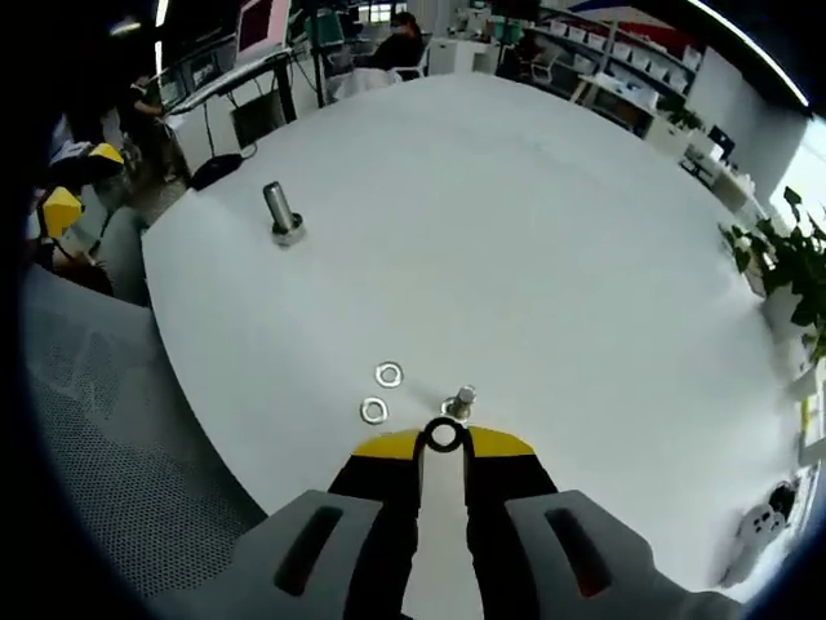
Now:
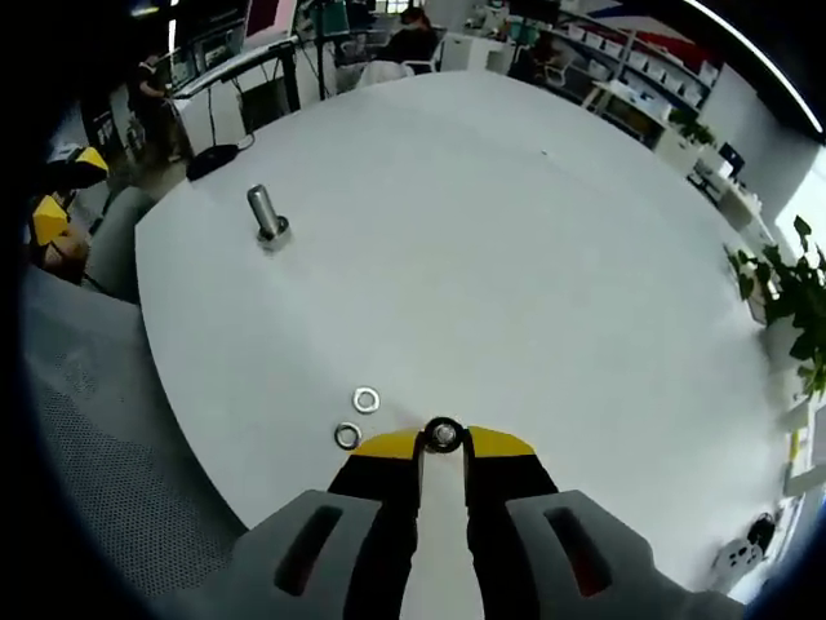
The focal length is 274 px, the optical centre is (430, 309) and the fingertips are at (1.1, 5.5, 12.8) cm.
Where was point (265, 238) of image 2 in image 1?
[279, 233]
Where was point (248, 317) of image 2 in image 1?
[266, 308]
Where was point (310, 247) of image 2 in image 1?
[323, 242]
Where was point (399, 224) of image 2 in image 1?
[406, 215]
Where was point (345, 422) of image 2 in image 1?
[369, 398]
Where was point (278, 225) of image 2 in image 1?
[292, 220]
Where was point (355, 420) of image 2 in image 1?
[380, 395]
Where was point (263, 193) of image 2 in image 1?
[279, 189]
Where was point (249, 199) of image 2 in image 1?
[265, 195]
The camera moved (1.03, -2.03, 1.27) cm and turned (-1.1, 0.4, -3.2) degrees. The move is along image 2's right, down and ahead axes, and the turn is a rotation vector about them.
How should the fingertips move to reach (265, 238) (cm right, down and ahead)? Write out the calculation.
Match in image 1: (279, 233)
Lens distortion: too large to triangulate
Depth by eye: about 22.4 cm
Right of the camera: about -16.1 cm
Down from the camera: about -6.9 cm
Offset = (right, down, depth) - fingertips = (-16.1, -6.9, 22.4) - (1.1, 5.5, 12.8) = (-17.2, -12.4, 9.6) cm
Between the fingers? no
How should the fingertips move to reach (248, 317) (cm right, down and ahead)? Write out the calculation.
Match in image 1: (266, 308)
Lens distortion: too large to triangulate
Depth by eye: about 20.1 cm
Right of the camera: about -16.0 cm
Down from the camera: about 0.7 cm
Offset = (right, down, depth) - fingertips = (-16.0, 0.7, 20.1) - (1.1, 5.5, 12.8) = (-17.1, -4.8, 7.3) cm
Between the fingers? no
